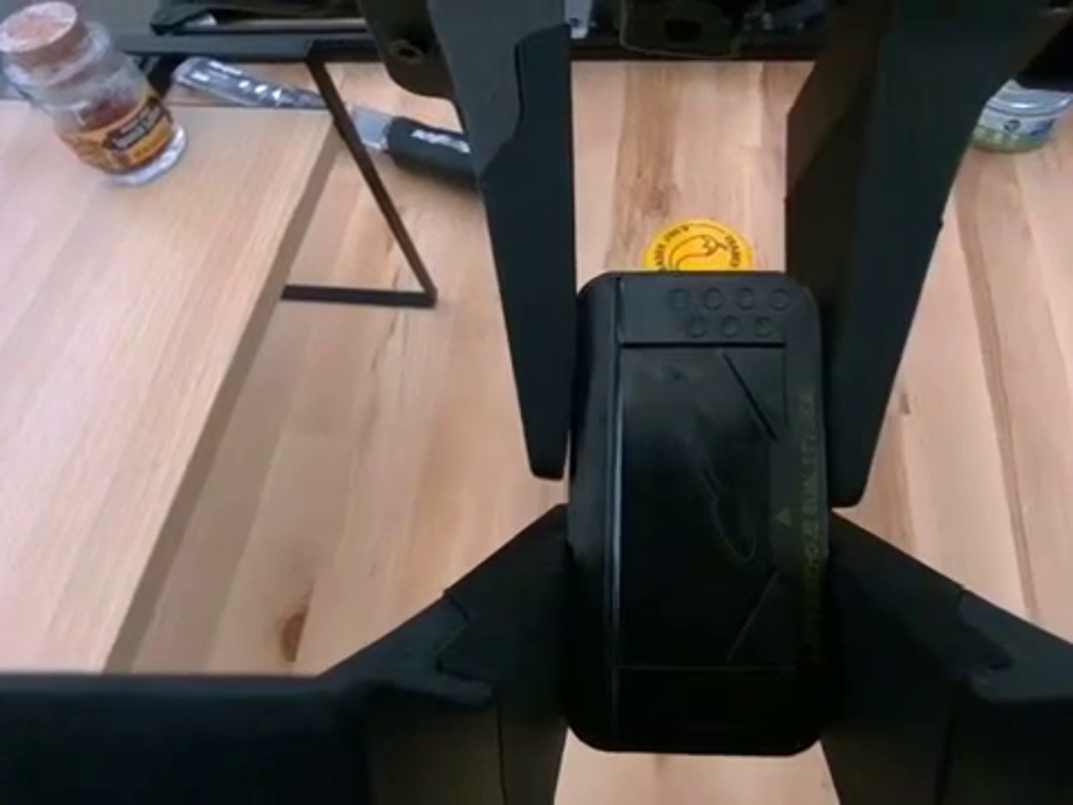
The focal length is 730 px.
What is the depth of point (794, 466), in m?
0.085
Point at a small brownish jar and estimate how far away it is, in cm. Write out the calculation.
Location: (83, 81)
Endpoints: (54, 123), (126, 59)
Span in pixels = √((126 - 54)² + (123 - 59)²) = 96 px
Physical span ≈ 3.7 cm
Distance from the camera = focal length × physical span / span in pixels = 730 × 3.7 / 96 = 28.1 cm
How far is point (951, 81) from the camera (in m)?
0.085
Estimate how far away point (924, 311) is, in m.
0.434
